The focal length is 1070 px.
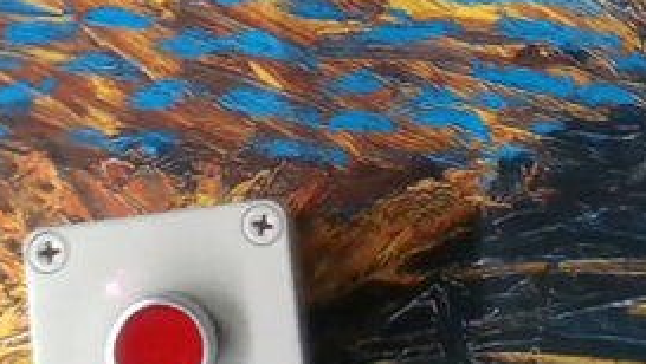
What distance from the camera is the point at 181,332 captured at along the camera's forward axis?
0.290 m

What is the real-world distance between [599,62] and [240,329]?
171 mm

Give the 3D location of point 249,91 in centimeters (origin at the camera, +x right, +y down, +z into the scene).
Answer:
(-2.7, -3.3, 38.6)

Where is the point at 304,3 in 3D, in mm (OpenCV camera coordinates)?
(-7, -65, 386)

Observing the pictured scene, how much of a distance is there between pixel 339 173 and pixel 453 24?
6.9 centimetres

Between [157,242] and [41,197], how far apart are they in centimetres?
10.1

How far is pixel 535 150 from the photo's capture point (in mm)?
384

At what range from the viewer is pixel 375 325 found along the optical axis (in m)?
0.382

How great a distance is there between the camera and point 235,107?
38.6 centimetres

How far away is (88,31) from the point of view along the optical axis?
388 mm

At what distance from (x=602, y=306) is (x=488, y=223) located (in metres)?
0.049

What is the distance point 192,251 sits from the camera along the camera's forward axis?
0.301 m

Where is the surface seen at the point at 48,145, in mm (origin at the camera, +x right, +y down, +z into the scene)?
(-98, -13, 386)

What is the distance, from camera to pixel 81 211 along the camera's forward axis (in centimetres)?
38.5

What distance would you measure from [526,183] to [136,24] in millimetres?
153

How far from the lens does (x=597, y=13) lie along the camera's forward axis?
0.385m

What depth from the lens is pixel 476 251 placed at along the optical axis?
383 millimetres

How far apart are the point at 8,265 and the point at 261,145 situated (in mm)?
98
